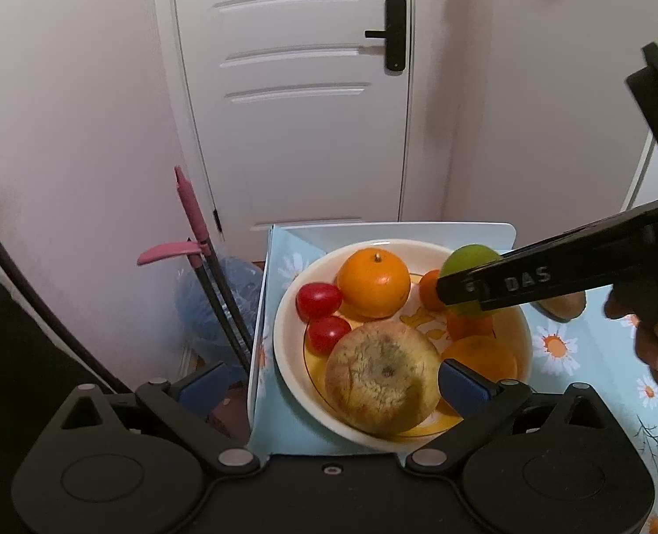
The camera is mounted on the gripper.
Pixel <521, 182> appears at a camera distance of 72 centimetres.
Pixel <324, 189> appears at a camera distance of 126 centimetres.
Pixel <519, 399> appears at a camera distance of 8 centimetres.
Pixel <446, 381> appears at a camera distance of 12 centimetres.
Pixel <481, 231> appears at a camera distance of 33 centimetres.
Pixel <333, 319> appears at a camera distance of 25 centimetres.
